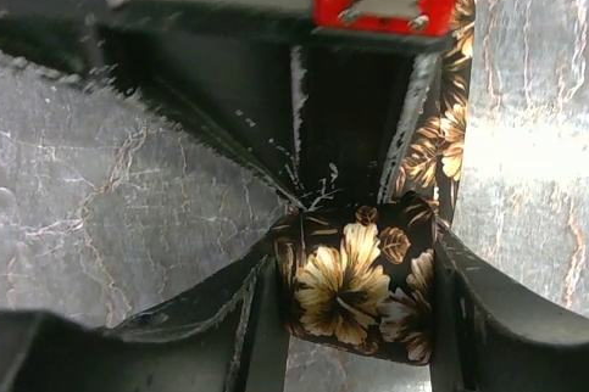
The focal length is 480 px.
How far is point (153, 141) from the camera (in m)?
0.153
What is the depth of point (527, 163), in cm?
16.0
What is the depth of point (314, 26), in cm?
6.9
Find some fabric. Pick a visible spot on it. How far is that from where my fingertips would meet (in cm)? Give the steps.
Where the fingertips would meet: pixel (358, 228), depth ≈ 14.9 cm
Fabric: pixel (355, 267), depth ≈ 11.3 cm
Ahead = object depth - fingertip depth = 11.3 - 14.9 = -3.6 cm
Right of the fingertips ≈ 0.0 cm
Down from the fingertips ≈ 0.5 cm
Distance = √(ahead² + right² + down²) = √((-3.6)² + 0.0² + 0.5²) = 3.6 cm
